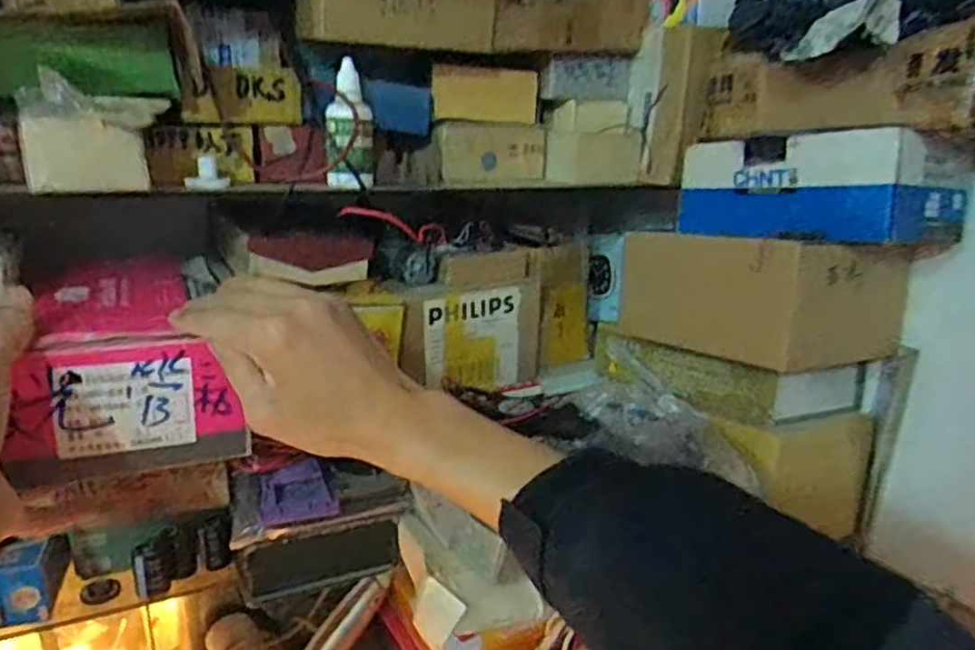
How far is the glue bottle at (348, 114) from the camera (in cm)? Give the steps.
Opposite edges: (347, 55), (350, 189)
Real span ≈ 10.2 cm
Apparent span = √((350 - 347)² + (189 - 55)²) = 134 px
Focal length ≈ 690 px
Distance = focal length · real span / apparent span = 690 · 10.2 / 134 = 52.5 cm
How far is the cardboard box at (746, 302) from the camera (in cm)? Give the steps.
Opposite edges: (621, 295), (904, 316)
Real span ≈ 24.2 cm
Apparent span = √((904 - 621)² + (316 - 295)²) = 284 px
Distance = focal length · real span / apparent span = 690 · 24.2 / 284 = 58.8 cm
